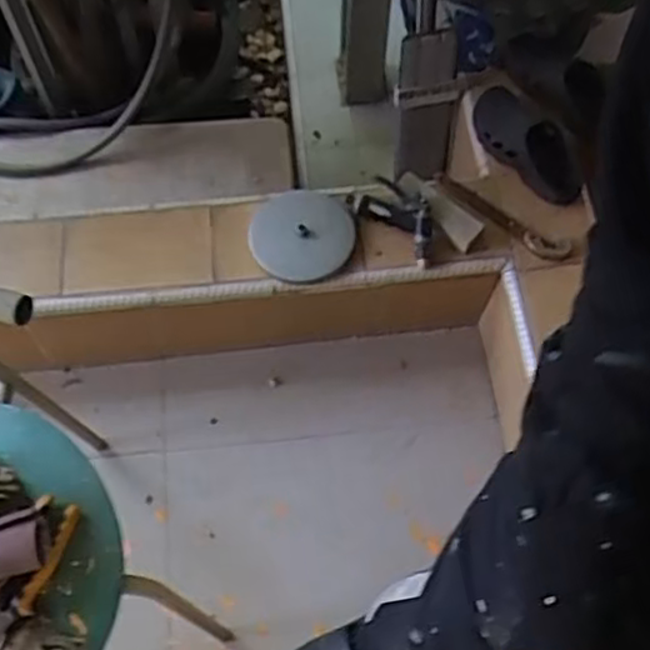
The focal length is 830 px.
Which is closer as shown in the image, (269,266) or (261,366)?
(269,266)

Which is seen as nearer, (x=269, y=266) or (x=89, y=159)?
(x=269, y=266)

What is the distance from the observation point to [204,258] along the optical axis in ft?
4.764

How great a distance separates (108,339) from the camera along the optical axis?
135.1 cm

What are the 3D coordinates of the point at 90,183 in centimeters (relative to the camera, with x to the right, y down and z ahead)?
(-42.1, -25.5, 148.2)

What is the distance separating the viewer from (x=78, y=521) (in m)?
0.929

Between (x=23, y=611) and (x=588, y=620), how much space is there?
728 mm

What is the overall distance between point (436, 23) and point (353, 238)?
0.412 metres

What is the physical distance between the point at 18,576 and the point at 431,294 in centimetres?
76.5

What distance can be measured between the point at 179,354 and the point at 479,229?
0.552m

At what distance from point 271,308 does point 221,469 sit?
290 millimetres

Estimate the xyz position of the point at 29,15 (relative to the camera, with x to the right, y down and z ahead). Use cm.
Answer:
(-49.1, -51.4, 137.2)

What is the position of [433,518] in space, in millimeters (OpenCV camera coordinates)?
(178, 319, 1367)

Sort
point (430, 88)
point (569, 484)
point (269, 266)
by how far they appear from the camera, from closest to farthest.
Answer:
point (569, 484), point (269, 266), point (430, 88)

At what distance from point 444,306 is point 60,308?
2.031 feet

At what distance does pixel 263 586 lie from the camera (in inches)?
51.93

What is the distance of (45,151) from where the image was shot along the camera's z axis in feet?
4.909

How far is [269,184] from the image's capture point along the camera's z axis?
5.267ft

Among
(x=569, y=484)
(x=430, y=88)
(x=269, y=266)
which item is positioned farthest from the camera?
(x=430, y=88)

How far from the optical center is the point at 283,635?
4.250ft

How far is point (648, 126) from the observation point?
33.3cm

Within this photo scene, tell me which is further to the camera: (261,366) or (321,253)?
(261,366)

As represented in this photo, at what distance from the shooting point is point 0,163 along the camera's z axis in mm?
1485
